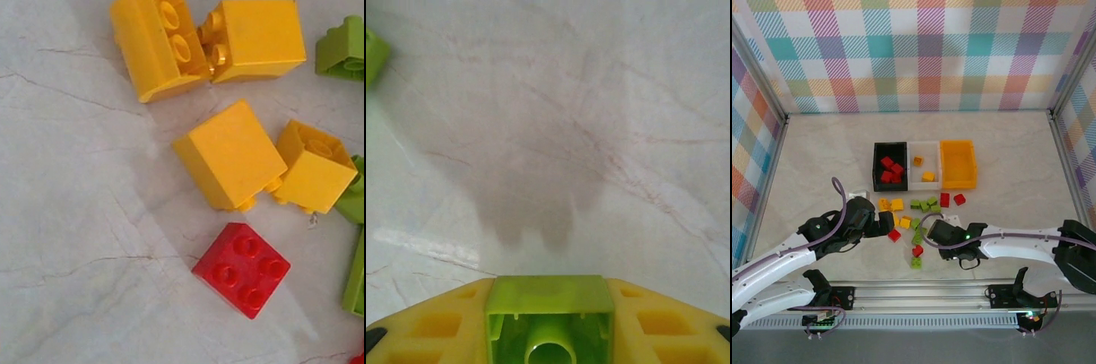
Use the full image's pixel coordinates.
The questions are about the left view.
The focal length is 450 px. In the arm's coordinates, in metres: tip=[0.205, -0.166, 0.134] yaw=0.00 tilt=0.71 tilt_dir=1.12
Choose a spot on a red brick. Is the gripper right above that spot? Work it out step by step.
Red brick: at (242, 269)
Where the gripper would land: (123, 274)
Offset right in the image ≈ 0.049 m
Offset up in the image ≈ 0.003 m
Image right, in the arm's axes = (cos(yaw), sin(yaw)) = (cos(0.00), sin(0.00)) = (1.000, 0.000)
Image up, in the arm's axes = (-sin(yaw), cos(yaw)) = (0.000, 1.000)
Move = offset right × image right + offset up × image up = 0.049 × (1.000, 0.000) + 0.003 × (0.000, 1.000) = (0.049, 0.003) m
New position = tip + move = (0.205, -0.166) + (0.049, 0.003) = (0.254, -0.163) m
Length of the move = √(0.049² + 0.003²) = 0.049 m
Lined up (within 0.02 m)? 0.049 ≥ 0.02, so no
